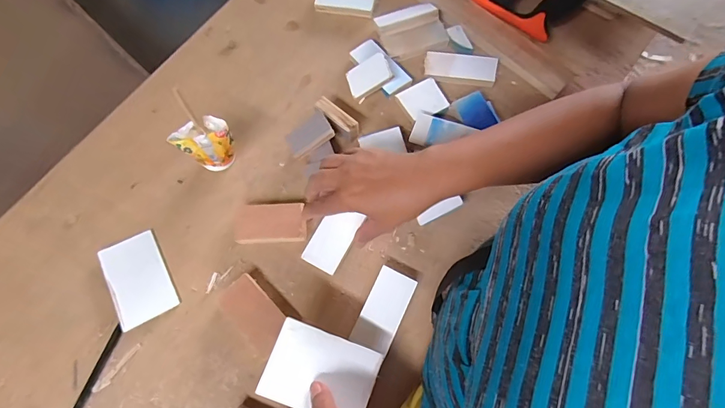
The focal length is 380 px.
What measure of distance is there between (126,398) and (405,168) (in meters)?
0.390

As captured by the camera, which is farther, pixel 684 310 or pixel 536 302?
pixel 536 302

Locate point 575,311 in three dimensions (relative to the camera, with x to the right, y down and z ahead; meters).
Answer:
(0.121, 0.061, 0.218)

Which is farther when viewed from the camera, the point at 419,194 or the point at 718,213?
the point at 419,194

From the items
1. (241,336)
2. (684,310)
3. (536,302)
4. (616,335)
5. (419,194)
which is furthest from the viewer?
(241,336)

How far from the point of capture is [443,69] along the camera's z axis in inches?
20.51

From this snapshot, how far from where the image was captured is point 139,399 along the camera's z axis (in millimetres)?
419

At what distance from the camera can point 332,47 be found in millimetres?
553

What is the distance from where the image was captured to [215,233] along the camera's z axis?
0.474 metres

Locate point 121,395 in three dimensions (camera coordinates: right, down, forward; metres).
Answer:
(-0.263, 0.209, 0.420)

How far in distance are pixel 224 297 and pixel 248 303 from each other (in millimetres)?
30

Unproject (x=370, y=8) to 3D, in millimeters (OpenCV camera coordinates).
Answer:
(11, -278, 548)

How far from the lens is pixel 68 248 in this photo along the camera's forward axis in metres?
0.470

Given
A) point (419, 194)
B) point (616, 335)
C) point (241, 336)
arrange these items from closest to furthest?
point (616, 335) < point (419, 194) < point (241, 336)

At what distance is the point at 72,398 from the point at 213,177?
0.287 meters

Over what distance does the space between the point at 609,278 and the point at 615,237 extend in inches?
0.94

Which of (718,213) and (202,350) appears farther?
(202,350)

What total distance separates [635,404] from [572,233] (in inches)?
3.87

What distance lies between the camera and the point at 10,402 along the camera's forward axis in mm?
421

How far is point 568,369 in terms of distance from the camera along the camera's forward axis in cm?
20.6

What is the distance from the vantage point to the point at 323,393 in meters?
0.342

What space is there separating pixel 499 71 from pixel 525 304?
14.57 inches

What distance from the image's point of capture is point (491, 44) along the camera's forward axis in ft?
1.708
